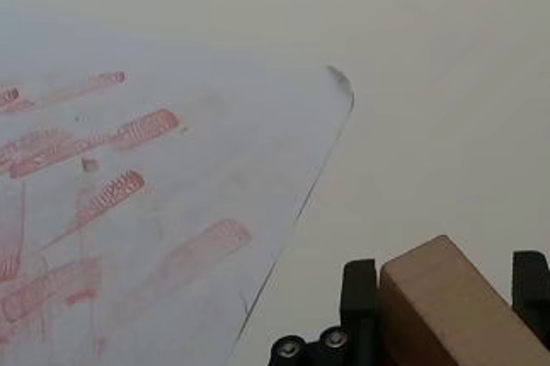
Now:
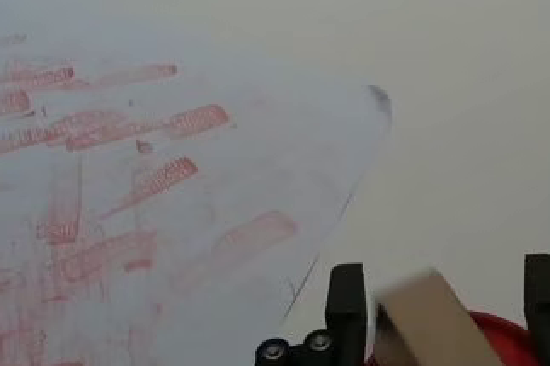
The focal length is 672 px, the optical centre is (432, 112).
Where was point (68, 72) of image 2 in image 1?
[13, 93]
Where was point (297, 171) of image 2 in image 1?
[251, 171]
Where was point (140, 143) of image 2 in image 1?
[86, 161]
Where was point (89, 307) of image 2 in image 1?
[30, 348]
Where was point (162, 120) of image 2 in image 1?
[109, 133]
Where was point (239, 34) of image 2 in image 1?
[189, 28]
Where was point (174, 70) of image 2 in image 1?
[121, 77]
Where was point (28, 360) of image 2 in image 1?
out of view
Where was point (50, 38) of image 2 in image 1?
out of view
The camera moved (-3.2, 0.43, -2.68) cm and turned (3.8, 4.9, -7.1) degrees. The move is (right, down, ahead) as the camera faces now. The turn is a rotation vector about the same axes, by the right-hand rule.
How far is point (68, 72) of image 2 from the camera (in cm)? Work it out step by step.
Same point in image 1: (13, 93)
Lens distortion: too large to triangulate
Depth: about 25.4 cm
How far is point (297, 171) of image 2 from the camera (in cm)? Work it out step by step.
Same point in image 1: (251, 171)
Lens distortion: small
Without the rotation = (251, 171) rotated by (-3.8, -4.9, 7.1) degrees = (177, 191)
Parallax in x = 177 - 297 = -120 px
Pixels from centre = 177 - 432 = -255 px
Depth = (focal length * move right - pixels from centre * move ahead) / parallax = (672 * (-3.2) - (-255) * (-2.68)) / (-120) = (-2150.4 - 683.4) / (-120) = -2833.8 / (-120) = 23.6 cm
